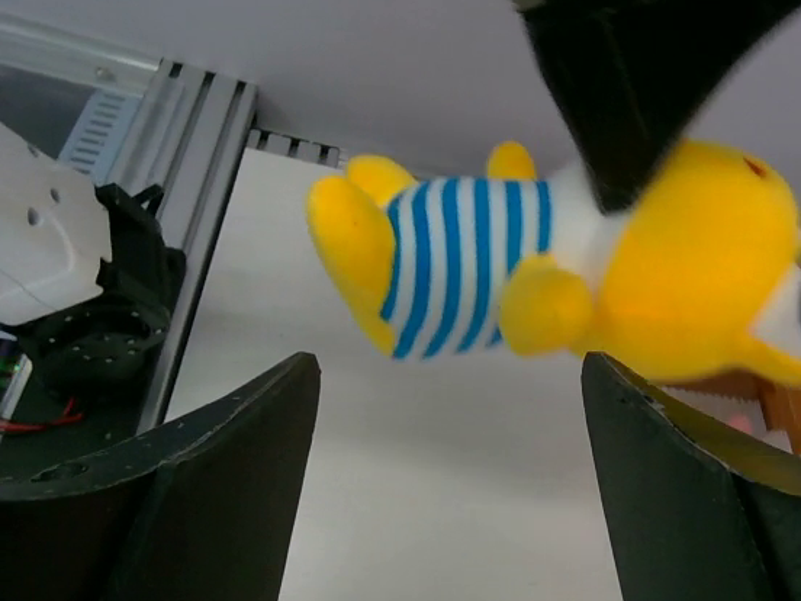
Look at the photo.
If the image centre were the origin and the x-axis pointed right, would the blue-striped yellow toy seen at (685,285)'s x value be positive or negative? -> Positive.
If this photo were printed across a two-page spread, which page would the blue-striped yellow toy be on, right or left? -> Right.
